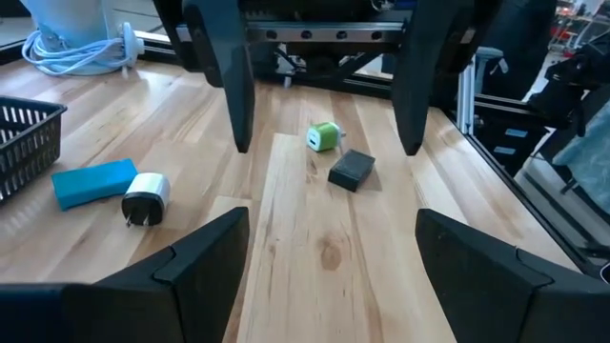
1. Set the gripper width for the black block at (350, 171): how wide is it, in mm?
38 millimeters
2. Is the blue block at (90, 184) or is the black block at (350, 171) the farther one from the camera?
the black block
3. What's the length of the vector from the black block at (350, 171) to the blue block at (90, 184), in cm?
25.0 centimeters
